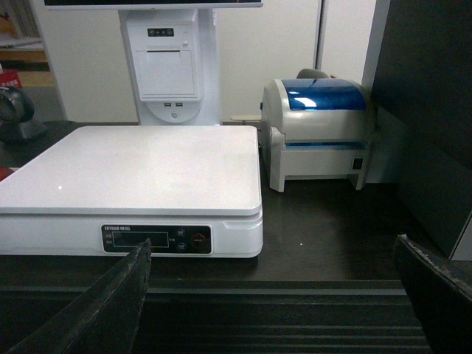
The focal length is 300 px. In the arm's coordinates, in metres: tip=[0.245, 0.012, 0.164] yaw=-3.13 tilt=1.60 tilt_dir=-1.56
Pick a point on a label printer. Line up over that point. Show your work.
Label printer: at (320, 133)
Spot straight below the gripper: below the image
Offset right in the image ≈ 0.115 m
Offset up in the image ≈ 0.395 m
Image right, in the arm's axes = (cos(yaw), sin(yaw)) = (cos(-3.13), sin(-3.13)) = (-1.000, -0.012)
Image up, in the arm's axes = (-sin(yaw), cos(yaw)) = (0.012, -1.000)
Move = offset right × image right + offset up × image up = 0.115 × (-1.000, -0.012) + 0.395 × (0.012, -1.000) = (-0.110, -0.396) m
Target = tip + move = (0.245, 0.012) + (-0.110, -0.396) = (0.135, -0.384) m
Length of the move = √((-0.110)² + (-0.396)²) = 0.411 m
Already lined up (within 0.02 m)? 0.411 ≥ 0.02, so no
